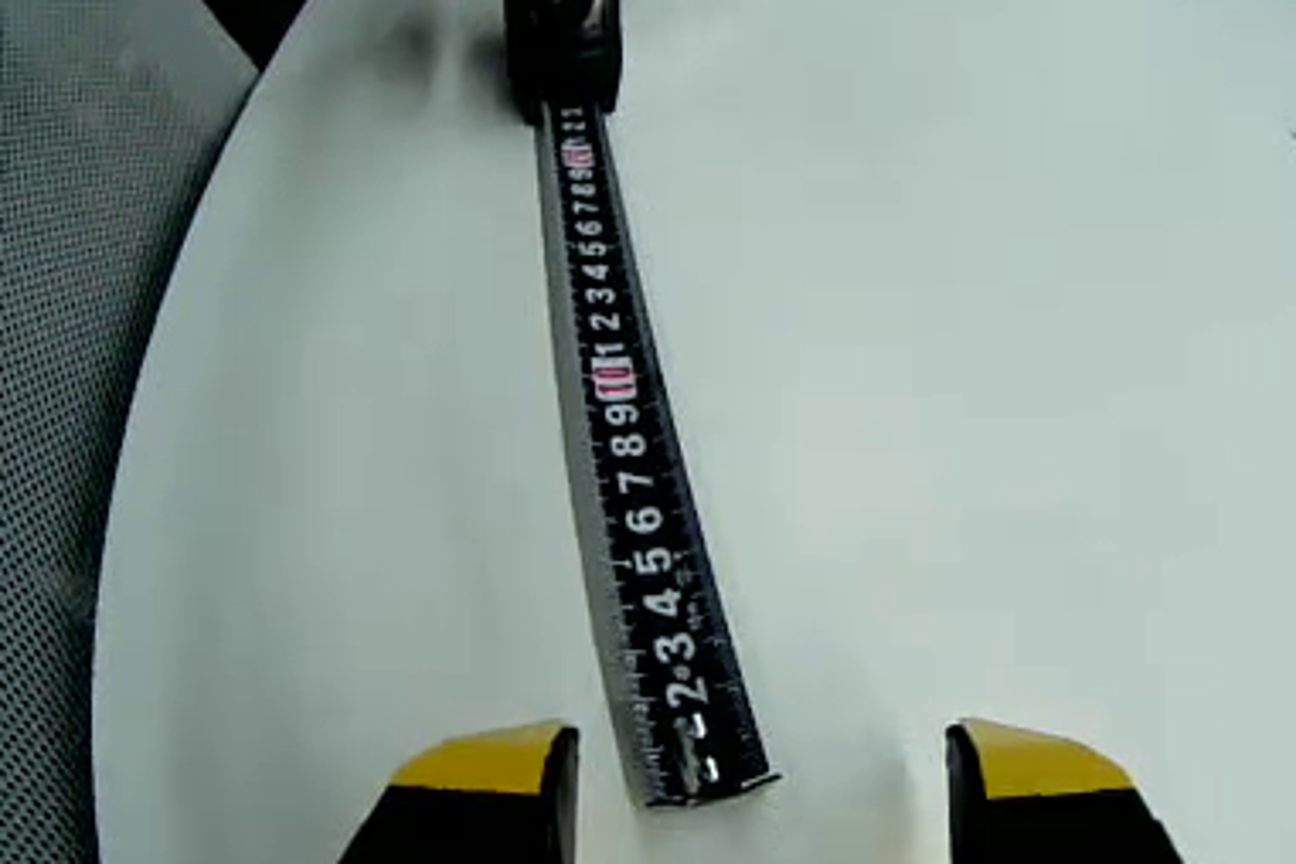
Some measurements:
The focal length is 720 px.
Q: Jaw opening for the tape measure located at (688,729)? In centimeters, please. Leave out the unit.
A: 2.7
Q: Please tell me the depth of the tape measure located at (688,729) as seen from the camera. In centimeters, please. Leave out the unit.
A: 12.8
